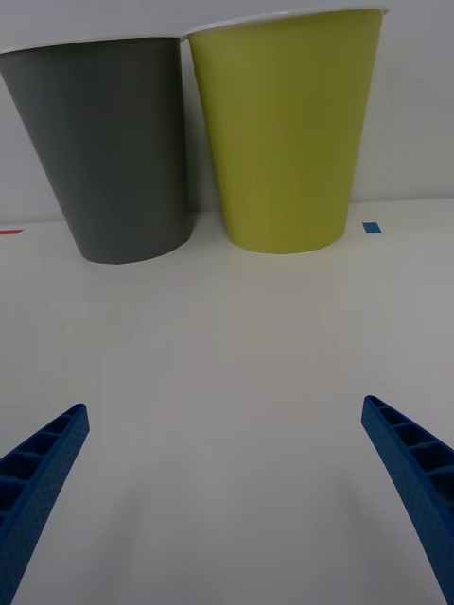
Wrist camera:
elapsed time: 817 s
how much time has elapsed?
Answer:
817 seconds
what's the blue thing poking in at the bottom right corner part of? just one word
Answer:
gripper
How distant is the gray bin at (117,151) from pixel (183,201)?
Answer:
About 11.6 cm.
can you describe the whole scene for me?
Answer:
two tapered containers, one dark gray and one yellow-green, stand side by side at the back of a plain white surface against a pale wall. a small red mark and a small blue mark sit near the left and right edges. two blue gripper fingers reach in from the lower corners, with nothing between them.
So how far away from us is the gray bin at (117,151) in this picture?
Answer:
About 38.6 cm.
Which one is more in the foreground, pixel (110,506) or pixel (257,167)?
Answer:
Pixel (110,506).
how far away is the light green bin at (285,132) from the camera in this shot
Answer:
About 36.3 cm.
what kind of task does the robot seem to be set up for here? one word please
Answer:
sorting
